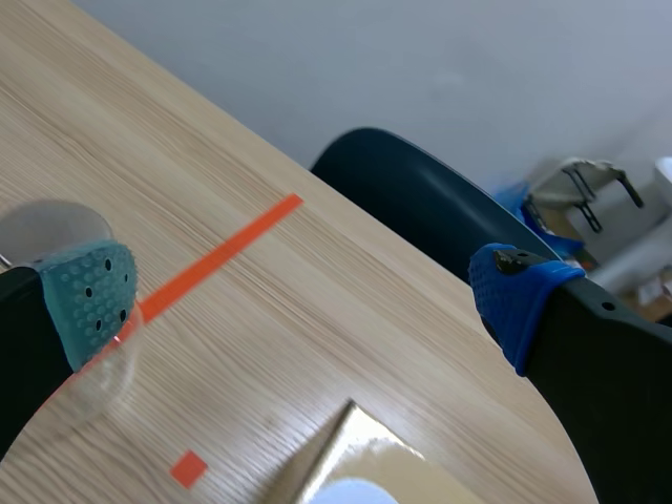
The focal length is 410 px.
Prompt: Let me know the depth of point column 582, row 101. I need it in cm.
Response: 172.0 centimeters

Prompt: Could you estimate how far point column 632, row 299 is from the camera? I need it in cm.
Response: 200.5 centimeters

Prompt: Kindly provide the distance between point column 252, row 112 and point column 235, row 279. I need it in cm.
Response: 80.5 centimeters

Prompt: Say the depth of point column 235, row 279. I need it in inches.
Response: 16.3 inches

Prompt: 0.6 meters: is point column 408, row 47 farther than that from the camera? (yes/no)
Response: yes

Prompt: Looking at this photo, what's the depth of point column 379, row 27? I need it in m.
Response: 1.067 meters

